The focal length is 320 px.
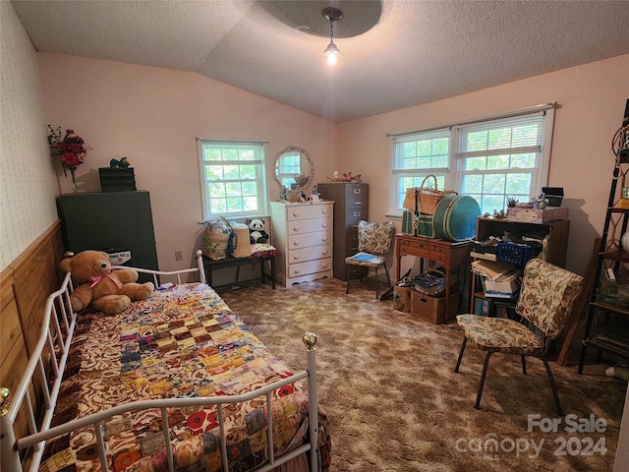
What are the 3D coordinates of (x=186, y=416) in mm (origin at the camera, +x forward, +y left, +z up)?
(1212, 489, -688)

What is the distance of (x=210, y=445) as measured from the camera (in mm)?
1098

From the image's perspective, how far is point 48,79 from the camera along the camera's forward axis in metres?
2.99

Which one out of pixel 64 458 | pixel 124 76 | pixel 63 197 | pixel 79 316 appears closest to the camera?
pixel 64 458

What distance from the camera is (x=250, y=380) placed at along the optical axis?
1.39m

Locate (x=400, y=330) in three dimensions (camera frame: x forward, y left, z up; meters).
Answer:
(2.93, -0.79, -0.87)

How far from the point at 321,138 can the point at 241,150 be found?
1220 mm

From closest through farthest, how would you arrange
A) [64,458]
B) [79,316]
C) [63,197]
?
[64,458] → [79,316] → [63,197]

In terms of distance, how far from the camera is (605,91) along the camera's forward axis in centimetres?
228

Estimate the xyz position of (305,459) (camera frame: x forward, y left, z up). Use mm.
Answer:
(1307, 38, -919)

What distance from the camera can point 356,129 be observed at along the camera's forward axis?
4430 millimetres

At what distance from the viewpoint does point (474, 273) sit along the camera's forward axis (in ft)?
9.29

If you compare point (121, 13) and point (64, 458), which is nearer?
point (64, 458)

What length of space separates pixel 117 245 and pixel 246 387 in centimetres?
235

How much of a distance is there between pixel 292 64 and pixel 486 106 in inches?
74.2

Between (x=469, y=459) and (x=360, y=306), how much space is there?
1.95 metres

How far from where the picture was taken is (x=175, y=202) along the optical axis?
375 centimetres

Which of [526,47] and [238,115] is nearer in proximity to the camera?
[526,47]

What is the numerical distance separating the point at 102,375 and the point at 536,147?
3.43 metres

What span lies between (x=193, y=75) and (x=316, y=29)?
190 cm

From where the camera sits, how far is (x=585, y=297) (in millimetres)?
2400

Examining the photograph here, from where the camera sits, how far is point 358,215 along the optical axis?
4.30 meters

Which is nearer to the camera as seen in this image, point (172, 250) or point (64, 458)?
point (64, 458)
